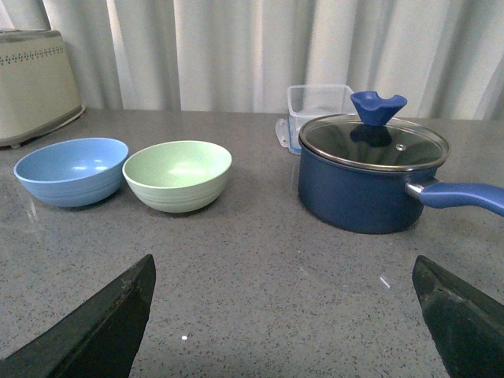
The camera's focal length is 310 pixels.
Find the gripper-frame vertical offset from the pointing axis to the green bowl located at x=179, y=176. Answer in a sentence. Shift 137 millimeters down.
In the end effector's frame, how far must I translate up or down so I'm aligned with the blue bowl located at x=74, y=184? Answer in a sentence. Move the gripper 101 millimeters down.
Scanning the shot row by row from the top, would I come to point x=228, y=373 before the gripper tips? No.
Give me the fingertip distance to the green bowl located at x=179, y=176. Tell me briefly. Looks like 372 millimeters.
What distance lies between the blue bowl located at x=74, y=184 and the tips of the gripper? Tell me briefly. Around 334 millimeters, I'd say.
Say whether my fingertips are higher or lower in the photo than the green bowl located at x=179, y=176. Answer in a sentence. In the photo, the fingertips appear lower than the green bowl located at x=179, y=176.
